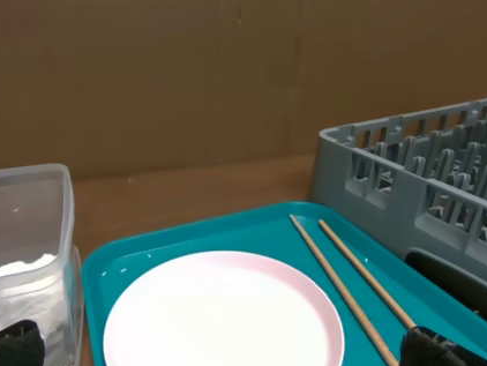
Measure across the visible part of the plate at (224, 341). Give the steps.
Real span ≈ 18.5 cm
Edges: (104, 333), (343, 333)
Apparent span = 343 − 104 = 239 px
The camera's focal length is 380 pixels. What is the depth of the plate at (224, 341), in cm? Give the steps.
Distance from the camera = focal length × real span / apparent span = 380 × 18.5 / 239 = 29.4 cm
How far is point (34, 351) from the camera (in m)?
0.091
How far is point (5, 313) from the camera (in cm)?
25.0
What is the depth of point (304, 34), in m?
0.580
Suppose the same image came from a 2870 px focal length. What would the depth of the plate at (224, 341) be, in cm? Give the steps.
Distance from the camera = focal length × real span / apparent span = 2870 × 18.5 / 239 = 222.2 cm
